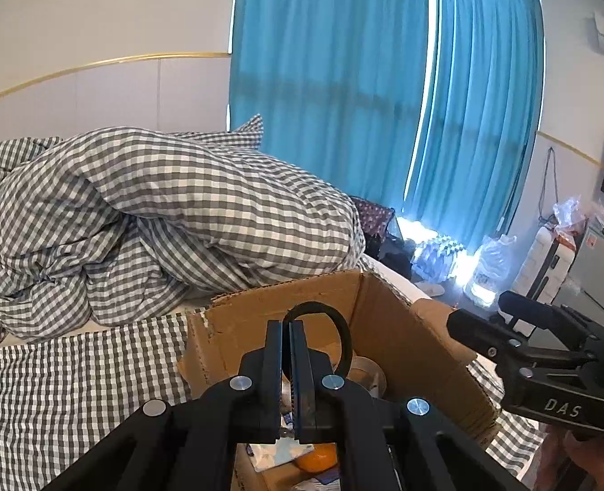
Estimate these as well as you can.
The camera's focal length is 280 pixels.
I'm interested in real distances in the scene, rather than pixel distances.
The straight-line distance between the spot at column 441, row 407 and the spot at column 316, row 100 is 160.9cm.
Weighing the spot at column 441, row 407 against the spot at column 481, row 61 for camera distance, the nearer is the spot at column 441, row 407.
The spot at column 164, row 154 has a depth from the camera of 31.2cm.
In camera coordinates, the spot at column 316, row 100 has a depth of 148.2cm.
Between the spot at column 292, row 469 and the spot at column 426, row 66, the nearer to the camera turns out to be the spot at column 292, row 469.
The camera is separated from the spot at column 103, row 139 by 29.2cm.
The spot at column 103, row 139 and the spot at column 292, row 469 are 50.2cm apart.
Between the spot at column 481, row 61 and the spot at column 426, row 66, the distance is 47.8cm.
